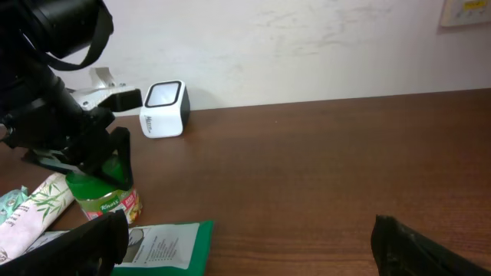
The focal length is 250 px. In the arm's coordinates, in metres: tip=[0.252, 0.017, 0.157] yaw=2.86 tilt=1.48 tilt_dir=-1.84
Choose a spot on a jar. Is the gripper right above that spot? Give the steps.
Jar: pixel (104, 198)
Spot straight below the gripper: below the image
Gap right in the image ≈ -0.180 m
Gap up in the image ≈ 0.149 m
Image right, in the arm's axes = (cos(yaw), sin(yaw)) = (cos(2.86), sin(2.86)) = (-0.961, 0.278)
Image up, in the arm's axes = (-sin(yaw), cos(yaw)) = (-0.278, -0.961)
Move = gap right * image right + gap up * image up = -0.180 * (-0.961, 0.278) + 0.149 * (-0.278, -0.961) = (0.132, -0.193) m
Goal = tip + move = (0.252, 0.017) + (0.132, -0.193) = (0.384, -0.176) m
Distance to move = sqrt(0.132^2 + (-0.193)^2) = 0.234 m
Lined up (within 0.02 m)? 0.234 >= 0.02, so no
